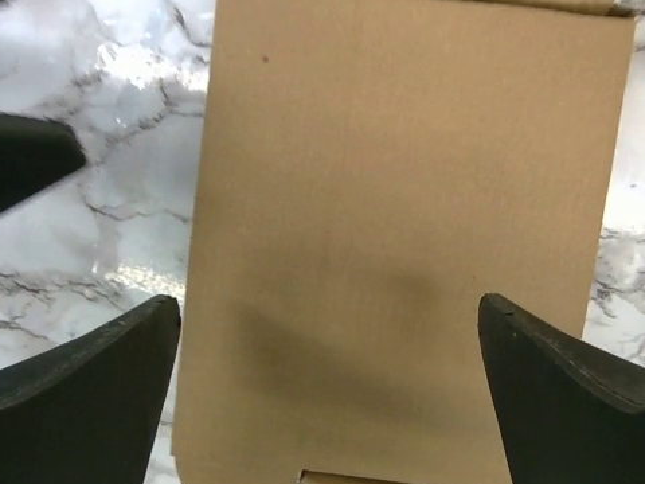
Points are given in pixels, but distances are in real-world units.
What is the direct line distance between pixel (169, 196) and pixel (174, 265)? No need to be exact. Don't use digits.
three centimetres
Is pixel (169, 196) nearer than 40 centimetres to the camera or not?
yes
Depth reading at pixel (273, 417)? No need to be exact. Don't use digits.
eighteen centimetres
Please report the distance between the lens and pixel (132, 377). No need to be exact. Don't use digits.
twelve centimetres
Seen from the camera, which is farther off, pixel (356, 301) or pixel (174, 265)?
pixel (174, 265)
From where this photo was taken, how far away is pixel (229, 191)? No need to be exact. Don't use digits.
eighteen centimetres
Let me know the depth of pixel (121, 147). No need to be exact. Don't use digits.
twenty-five centimetres
